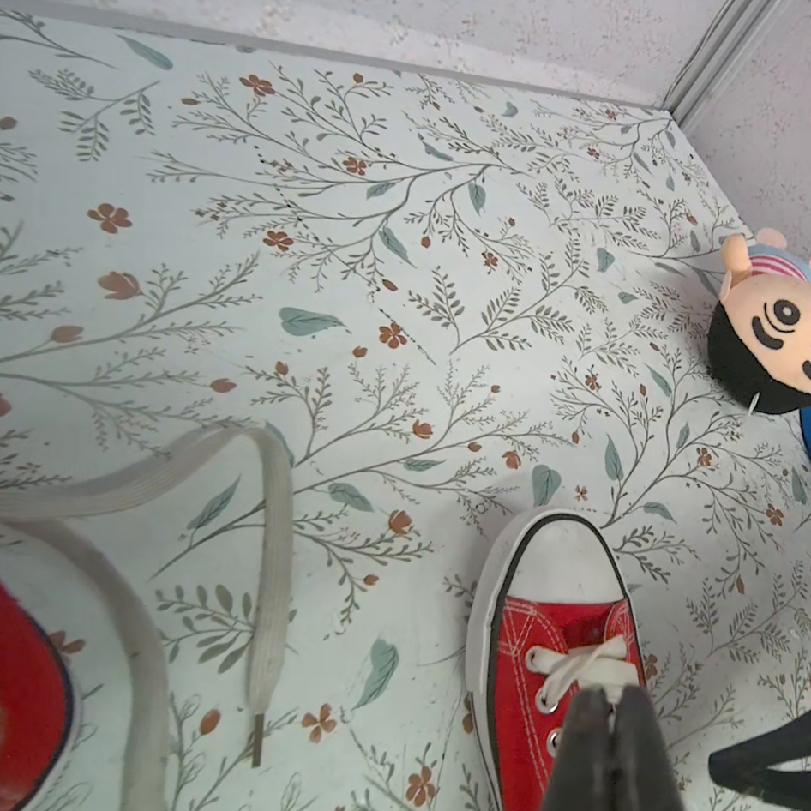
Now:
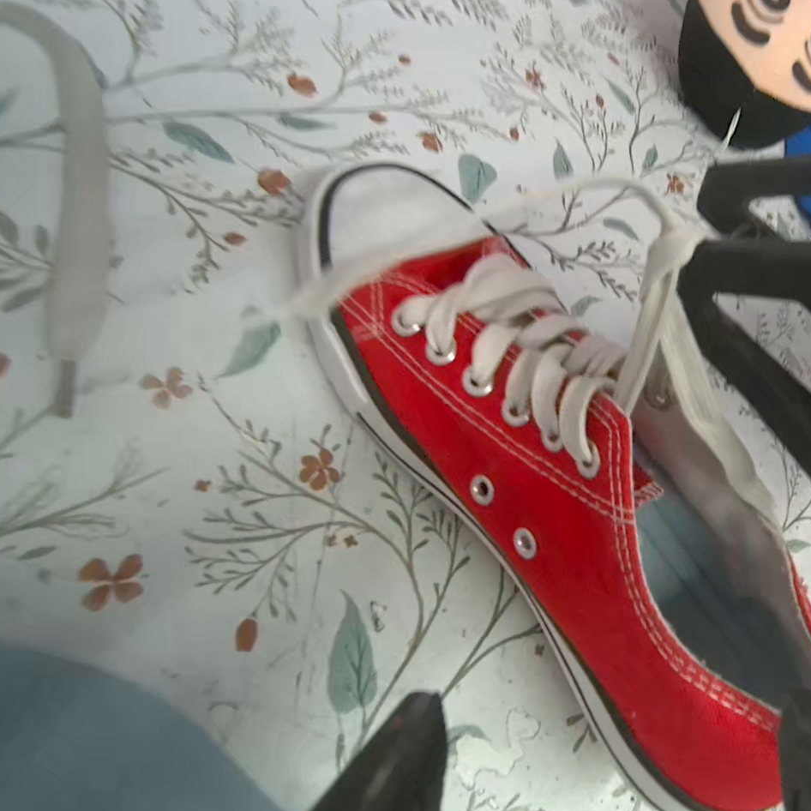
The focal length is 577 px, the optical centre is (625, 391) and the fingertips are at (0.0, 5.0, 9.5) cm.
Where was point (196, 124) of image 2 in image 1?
[350, 482]
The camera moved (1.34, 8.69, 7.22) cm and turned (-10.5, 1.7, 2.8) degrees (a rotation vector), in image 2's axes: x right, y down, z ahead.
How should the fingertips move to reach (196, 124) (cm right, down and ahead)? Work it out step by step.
Same point in image 1: (350, 482)
Lens distortion: small, but non-square pixels can throw off triangulation
Depth: about 20.7 cm
Right of the camera: about -15.3 cm
Down from the camera: about -9.0 cm
Offset = (right, down, depth) - fingertips = (-15.3, -9.0, 20.7) - (0.0, 5.0, 9.5) = (-15.3, -14.0, 11.2) cm
If I closed now, would that point be between the fingertips? no
